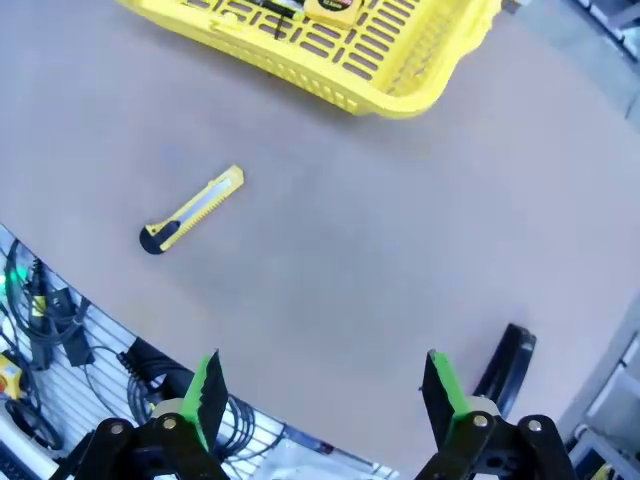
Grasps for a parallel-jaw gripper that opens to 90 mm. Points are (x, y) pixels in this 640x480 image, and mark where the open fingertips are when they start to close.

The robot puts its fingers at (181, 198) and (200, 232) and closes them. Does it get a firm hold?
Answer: Yes

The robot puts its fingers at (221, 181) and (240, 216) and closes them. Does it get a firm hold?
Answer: No

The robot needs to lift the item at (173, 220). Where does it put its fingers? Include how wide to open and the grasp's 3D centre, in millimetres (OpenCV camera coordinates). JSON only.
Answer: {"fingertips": [[182, 195], [203, 231]], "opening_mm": 47, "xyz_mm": [-142, -38, 386]}

